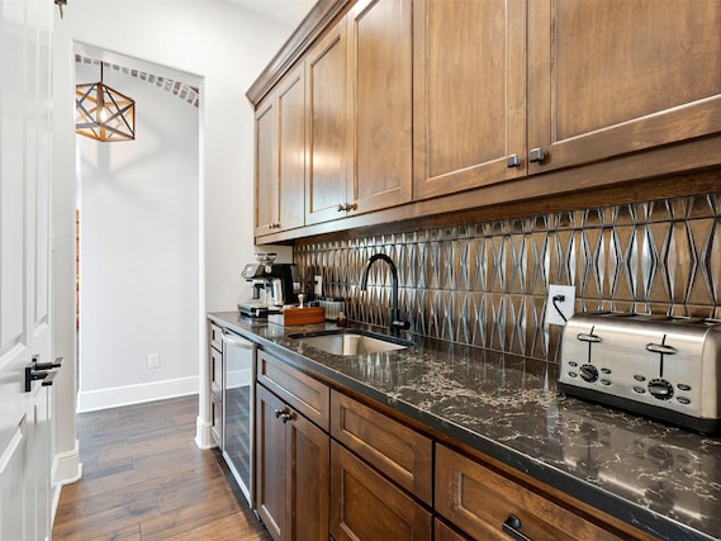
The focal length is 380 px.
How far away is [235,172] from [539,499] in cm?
268

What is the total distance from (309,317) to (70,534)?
1454 mm

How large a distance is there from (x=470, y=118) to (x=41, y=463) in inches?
71.1

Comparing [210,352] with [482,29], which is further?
[210,352]

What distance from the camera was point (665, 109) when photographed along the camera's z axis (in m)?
0.72

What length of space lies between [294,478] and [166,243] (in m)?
2.98

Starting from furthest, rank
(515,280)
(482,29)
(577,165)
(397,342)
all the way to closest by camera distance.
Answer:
(397,342), (515,280), (482,29), (577,165)

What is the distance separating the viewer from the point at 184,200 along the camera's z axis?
3759 millimetres

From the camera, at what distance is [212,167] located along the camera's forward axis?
8.80ft

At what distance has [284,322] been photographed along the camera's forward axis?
2035 mm

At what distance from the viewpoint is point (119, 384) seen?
3.44m

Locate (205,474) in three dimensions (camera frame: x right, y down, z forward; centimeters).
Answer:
(-91, 121, 229)

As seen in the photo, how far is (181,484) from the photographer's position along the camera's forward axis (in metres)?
2.18

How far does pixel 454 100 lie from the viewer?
1.16 meters

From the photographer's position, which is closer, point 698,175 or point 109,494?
point 698,175

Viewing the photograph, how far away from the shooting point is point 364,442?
1.02m

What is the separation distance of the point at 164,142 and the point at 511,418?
12.9ft

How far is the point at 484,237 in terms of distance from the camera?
4.73 ft

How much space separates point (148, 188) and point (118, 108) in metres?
0.92

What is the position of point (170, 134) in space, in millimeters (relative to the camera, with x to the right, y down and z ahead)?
(-1811, -1293, 3695)

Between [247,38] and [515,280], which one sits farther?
[247,38]

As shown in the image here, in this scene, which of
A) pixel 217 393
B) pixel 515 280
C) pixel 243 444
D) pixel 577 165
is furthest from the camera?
pixel 217 393

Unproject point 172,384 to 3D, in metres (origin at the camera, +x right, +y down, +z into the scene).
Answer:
(-1.76, 1.07, 3.65)
